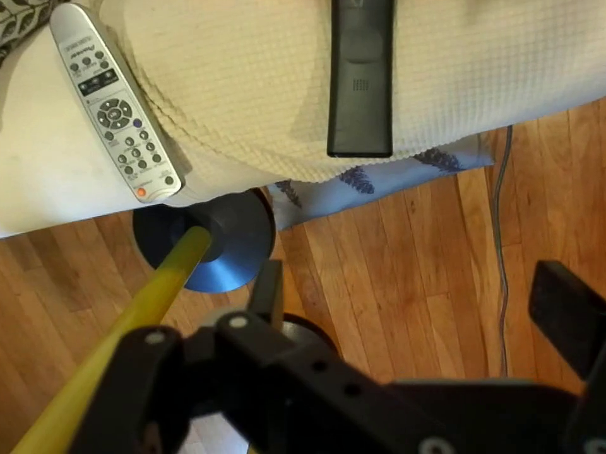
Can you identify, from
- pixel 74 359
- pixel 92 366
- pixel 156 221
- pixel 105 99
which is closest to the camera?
pixel 105 99

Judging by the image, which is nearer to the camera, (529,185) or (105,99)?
(105,99)

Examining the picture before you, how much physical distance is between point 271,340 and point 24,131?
410 mm

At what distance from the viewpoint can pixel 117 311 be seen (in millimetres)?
1296

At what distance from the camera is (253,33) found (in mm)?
379

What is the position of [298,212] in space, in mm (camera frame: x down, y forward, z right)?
(-35, 1086, -9)

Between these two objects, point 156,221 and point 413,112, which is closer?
point 413,112

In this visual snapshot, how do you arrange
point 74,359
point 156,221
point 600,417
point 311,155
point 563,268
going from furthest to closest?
point 74,359 > point 156,221 > point 311,155 > point 563,268 > point 600,417

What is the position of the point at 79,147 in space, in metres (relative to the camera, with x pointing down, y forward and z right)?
(-0.071, 0.421, -0.199)

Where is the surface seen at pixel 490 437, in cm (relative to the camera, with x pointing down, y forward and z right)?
(3.7, 8.1, 3.3)

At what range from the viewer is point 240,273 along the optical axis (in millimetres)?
1154

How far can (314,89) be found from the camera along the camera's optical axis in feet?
1.273

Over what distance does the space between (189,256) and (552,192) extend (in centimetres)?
83.2

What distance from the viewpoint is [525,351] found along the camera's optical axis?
1223mm

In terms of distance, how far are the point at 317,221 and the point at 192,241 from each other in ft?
0.978

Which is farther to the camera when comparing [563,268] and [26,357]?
[26,357]

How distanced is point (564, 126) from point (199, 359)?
109.5 centimetres

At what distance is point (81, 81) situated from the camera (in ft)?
1.241

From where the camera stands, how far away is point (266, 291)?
134mm

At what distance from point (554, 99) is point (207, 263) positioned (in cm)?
89.7

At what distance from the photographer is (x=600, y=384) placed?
84mm

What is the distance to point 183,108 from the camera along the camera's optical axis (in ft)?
1.308

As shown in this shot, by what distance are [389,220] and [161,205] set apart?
0.548m
